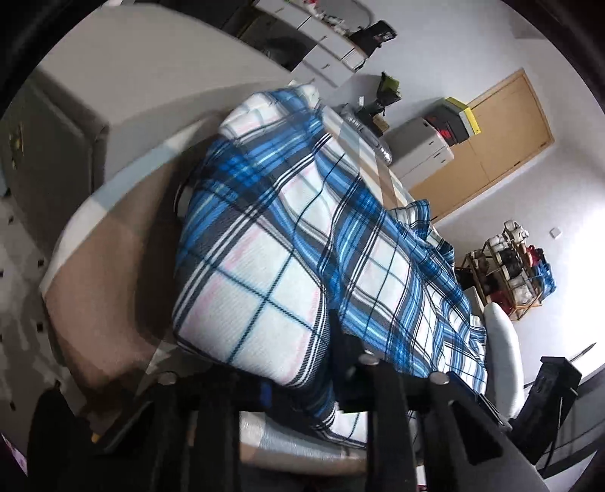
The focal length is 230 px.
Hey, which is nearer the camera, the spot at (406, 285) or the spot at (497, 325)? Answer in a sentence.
The closer one is the spot at (406, 285).
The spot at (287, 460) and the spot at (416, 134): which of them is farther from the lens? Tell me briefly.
The spot at (416, 134), I'd say.
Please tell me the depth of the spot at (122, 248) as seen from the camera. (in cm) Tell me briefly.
Somewhere near 7.9 centimeters.
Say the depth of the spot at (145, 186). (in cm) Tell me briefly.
Around 9.4 centimeters.
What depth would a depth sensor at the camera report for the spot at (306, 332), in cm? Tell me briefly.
Around 8.6 centimeters.
